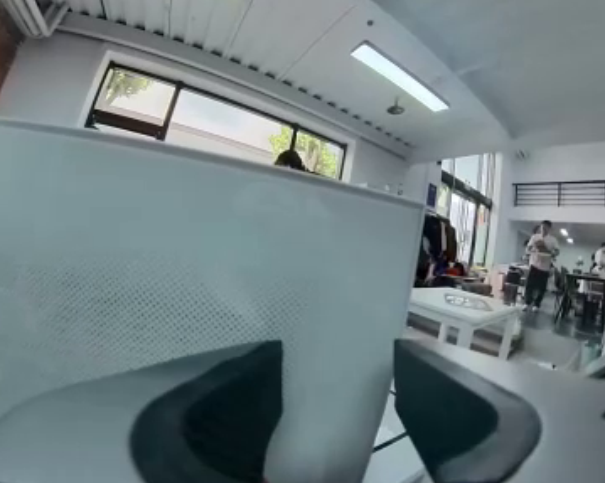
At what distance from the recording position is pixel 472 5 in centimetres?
111.7

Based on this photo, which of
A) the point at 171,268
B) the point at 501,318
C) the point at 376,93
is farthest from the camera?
the point at 376,93

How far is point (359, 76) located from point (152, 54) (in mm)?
2317

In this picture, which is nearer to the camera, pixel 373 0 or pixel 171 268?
pixel 171 268

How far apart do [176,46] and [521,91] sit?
3.714 m

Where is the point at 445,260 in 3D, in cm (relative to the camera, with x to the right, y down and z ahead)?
(221.1, 32.0, 357.4)

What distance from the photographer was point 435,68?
194.3 cm

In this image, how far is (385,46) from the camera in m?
1.864

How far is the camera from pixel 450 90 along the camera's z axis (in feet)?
7.182

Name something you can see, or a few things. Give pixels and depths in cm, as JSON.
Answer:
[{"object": "door panel", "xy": [133, 246], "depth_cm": 9.3}]

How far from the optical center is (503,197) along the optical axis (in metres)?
3.622

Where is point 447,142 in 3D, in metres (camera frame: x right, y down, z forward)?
(2.099, -1.450, 3.167)

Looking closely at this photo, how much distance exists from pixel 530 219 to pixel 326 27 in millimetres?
4264

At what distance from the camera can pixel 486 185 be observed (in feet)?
12.617

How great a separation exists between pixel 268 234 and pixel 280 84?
334.7 cm

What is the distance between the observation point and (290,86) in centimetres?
288.6

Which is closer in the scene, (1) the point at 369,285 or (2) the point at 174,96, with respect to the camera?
(1) the point at 369,285

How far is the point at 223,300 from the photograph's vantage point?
0.333 ft
